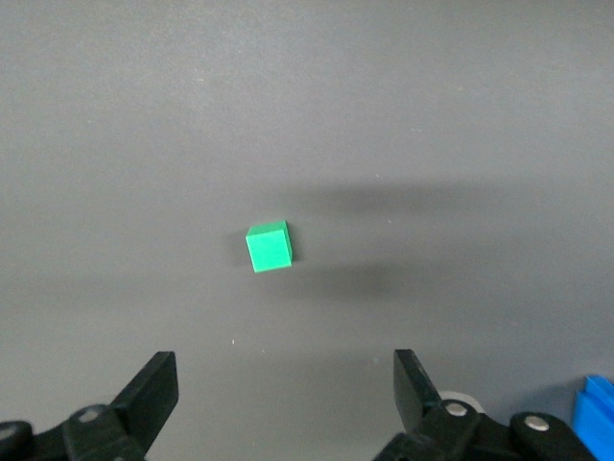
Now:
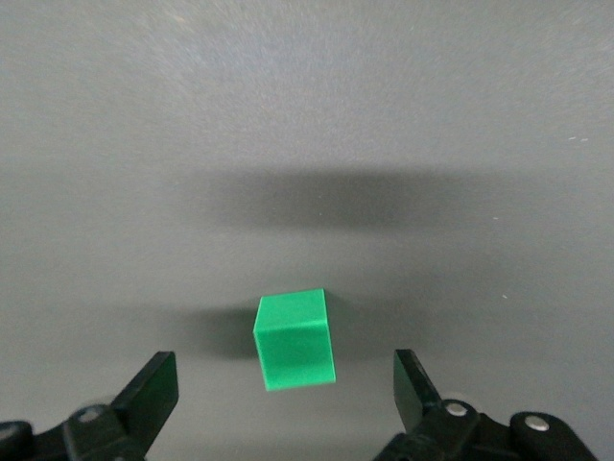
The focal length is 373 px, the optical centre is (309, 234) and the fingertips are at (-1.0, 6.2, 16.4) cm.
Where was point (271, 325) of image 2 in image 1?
[257, 233]
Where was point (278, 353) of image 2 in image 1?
[261, 251]
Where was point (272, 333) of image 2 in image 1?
[258, 237]
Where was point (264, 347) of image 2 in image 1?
[253, 246]
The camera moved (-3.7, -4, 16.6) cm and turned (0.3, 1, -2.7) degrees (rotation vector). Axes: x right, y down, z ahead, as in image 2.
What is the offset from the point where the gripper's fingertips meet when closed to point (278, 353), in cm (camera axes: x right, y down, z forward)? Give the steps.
Match in image 1: (261, 251)
Lens distortion: small
Without the rotation = (261, 251) rotated by (-0.3, -1, 2.7) degrees = (254, 251)
Shift in y = 251 − 353 = -102 px
Pixels from centre = 251 − 234 = 17 px
Depth = (focal length × move down − pixels from centre × move ahead) ÷ shift = (373 × (-4) − 17 × 16.6) ÷ (-102) = (-1492 − 282.2) ÷ (-102) = -1774.2 ÷ (-102) = 17.4 cm
Right of the camera = (x − centre x) × depth ÷ focal length = (278 − 309) × 17.4 ÷ 373 = -1.4 cm
Down from the camera = (y − centre y) × depth ÷ focal length = (353 − 234) × 17.4 ÷ 373 = 5.6 cm
From the fingertips = (right, down, depth) − fingertips = (-1.4, 5.6, 17.4) − (-1.0, 6.2, 16.4) = (-0.4, -0.6, 1.0) cm
Between the fingers? maybe
